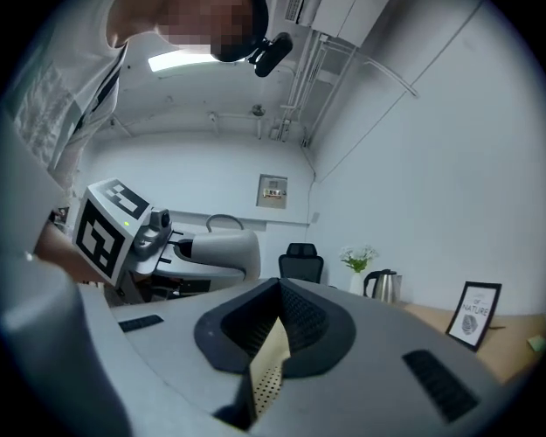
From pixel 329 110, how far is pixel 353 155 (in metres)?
0.969

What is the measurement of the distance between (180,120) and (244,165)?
1.572 metres

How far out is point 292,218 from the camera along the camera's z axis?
203.0 cm

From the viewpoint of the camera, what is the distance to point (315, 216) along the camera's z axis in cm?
198.7

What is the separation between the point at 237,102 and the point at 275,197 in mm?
1693

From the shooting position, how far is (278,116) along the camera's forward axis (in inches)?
73.03

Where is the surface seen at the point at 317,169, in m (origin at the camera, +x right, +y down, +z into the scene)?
(0.737, -0.803, 2.046)

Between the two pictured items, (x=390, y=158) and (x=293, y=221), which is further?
(x=293, y=221)

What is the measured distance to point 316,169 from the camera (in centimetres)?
206.8

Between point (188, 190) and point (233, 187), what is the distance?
0.742 m

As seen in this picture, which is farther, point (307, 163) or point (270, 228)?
point (307, 163)

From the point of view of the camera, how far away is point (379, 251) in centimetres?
82.8

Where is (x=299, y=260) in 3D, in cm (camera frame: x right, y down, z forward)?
(31.2, 49.9, 153.0)

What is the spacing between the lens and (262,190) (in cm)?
204.7

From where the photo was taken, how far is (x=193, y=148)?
200.2cm

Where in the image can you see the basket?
(269, 366)

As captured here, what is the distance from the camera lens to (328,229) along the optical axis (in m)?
1.607

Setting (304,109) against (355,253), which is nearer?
(355,253)
